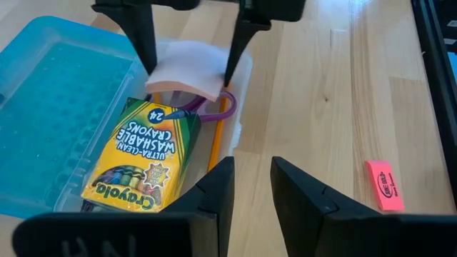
| L/R of the crayon box at (143, 154) w.r.t. gripper | Left |
